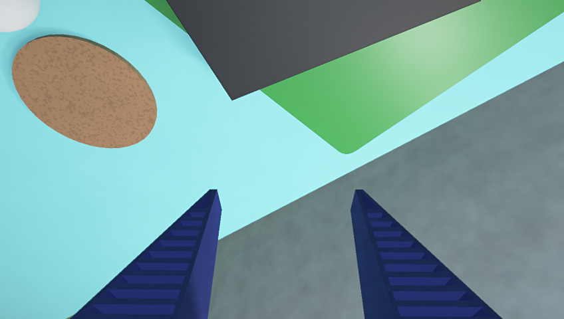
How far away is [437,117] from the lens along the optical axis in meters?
0.266

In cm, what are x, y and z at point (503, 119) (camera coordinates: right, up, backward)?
(43.5, 7.9, -60.0)

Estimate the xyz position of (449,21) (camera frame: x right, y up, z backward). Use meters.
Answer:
(0.114, 0.094, -0.208)

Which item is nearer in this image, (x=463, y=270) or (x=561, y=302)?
(x=561, y=302)

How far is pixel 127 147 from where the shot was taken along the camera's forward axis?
282 mm

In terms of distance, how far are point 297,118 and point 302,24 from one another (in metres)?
0.091

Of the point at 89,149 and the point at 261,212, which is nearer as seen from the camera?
the point at 89,149

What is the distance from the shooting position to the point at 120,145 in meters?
0.275

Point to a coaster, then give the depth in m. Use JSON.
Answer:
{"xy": [84, 91], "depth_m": 0.235}

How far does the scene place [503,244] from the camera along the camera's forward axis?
0.486m

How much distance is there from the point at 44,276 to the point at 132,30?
443mm

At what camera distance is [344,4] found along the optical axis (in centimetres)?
17.6

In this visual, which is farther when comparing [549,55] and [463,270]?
[463,270]

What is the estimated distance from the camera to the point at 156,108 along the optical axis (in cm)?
25.1

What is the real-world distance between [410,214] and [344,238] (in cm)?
15.5

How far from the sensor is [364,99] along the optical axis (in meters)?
0.250

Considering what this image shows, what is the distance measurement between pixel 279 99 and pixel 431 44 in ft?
0.388

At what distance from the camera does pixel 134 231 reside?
0.380 meters
